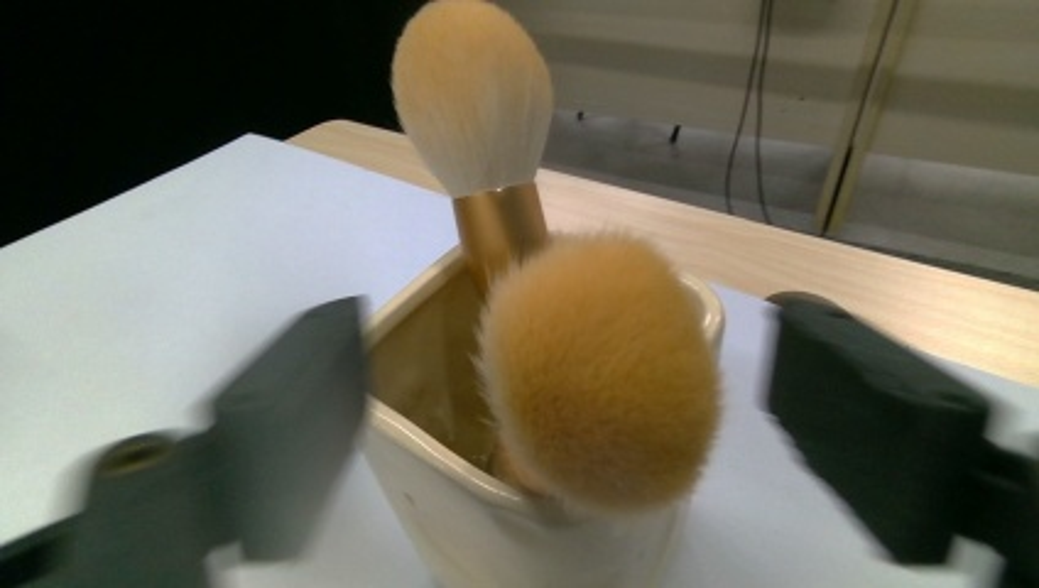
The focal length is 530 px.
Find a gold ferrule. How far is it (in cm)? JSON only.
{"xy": [498, 216], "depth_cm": 14.4}
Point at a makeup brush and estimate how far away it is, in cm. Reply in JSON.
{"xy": [471, 69], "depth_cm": 13.1}
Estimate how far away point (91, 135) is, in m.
0.836
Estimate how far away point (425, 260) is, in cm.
34.7
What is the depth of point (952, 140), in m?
1.096
